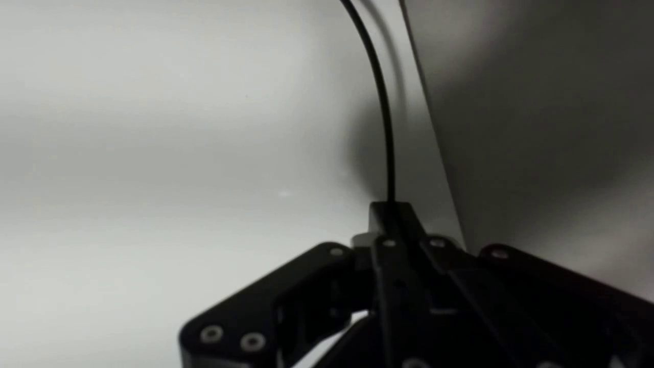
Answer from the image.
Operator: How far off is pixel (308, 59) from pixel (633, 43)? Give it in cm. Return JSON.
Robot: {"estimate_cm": 16.0}
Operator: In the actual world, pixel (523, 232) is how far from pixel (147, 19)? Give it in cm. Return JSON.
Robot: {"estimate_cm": 22.9}
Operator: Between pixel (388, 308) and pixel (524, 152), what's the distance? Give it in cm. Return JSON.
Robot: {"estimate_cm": 13.6}
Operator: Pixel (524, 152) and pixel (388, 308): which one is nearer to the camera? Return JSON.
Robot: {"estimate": "pixel (388, 308)"}
